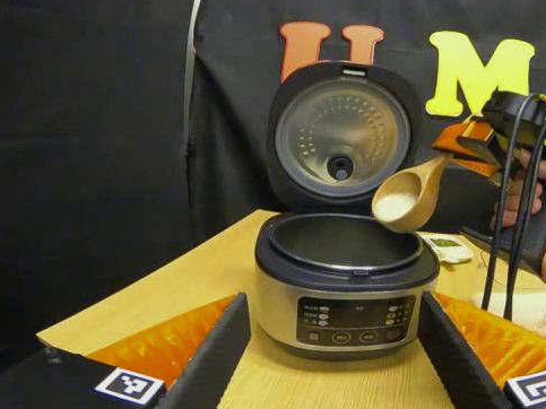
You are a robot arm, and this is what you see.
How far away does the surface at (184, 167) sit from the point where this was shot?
118.3 cm
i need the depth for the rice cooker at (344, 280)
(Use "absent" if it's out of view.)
36.1 cm
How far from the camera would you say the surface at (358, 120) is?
49.3 cm
